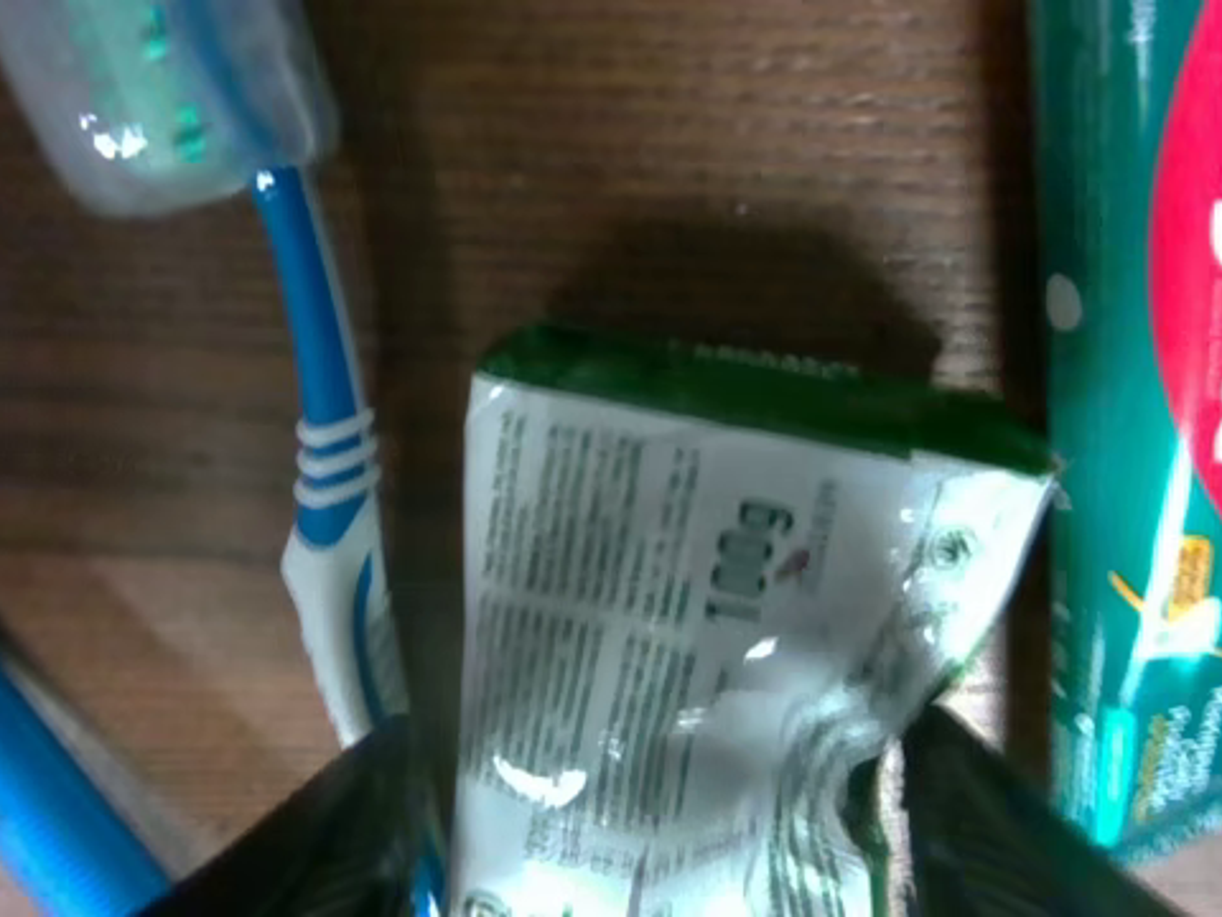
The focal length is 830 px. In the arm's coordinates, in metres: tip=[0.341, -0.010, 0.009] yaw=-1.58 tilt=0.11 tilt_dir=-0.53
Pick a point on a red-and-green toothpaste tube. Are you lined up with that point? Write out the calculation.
Red-and-green toothpaste tube: at (1167, 77)
Spot straight below the gripper: (629, 759)
Offset right in the picture ≈ 0.046 m
Offset up in the picture ≈ 0.071 m
Picture right, in the arm's axes = (cos(yaw), sin(yaw)) = (cos(-1.58), sin(-1.58)) = (-0.009, -1.000)
Picture up, in the arm's axes = (-sin(yaw), cos(yaw)) = (1.000, -0.009)
Move = offset right × picture right + offset up × picture up = 0.046 × (-0.009, -1.000) + 0.071 × (1.000, -0.009) = (0.071, -0.047) m
Target = tip + move = (0.341, -0.010) + (0.071, -0.047) = (0.412, -0.057) m
Distance to move = √(0.071² + (-0.047)²) = 0.085 m
Lined up (within 0.02 m)? 0.085 ≥ 0.02, so no
